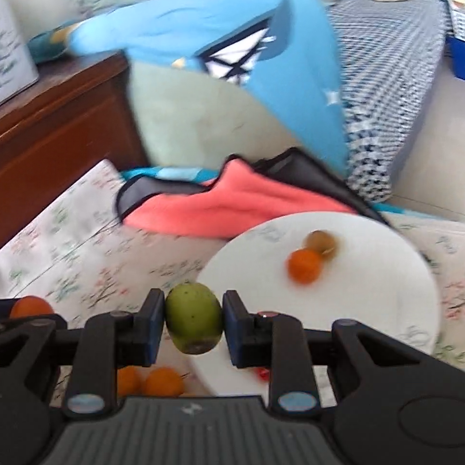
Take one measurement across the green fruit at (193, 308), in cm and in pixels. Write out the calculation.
Physical span ≈ 2.8 cm
Opposite edges: (193, 282), (193, 354)
Apparent span = 354 - 282 = 72 px
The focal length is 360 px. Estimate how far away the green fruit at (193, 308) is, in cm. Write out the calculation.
Depth = focal length × physical span / apparent span = 360 × 2.8 / 72 = 14.0 cm
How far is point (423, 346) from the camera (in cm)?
19.9
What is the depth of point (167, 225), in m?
0.40
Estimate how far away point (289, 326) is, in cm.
9.1
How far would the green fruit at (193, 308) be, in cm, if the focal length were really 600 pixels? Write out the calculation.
Depth = focal length × physical span / apparent span = 600 × 2.8 / 72 = 23.3 cm
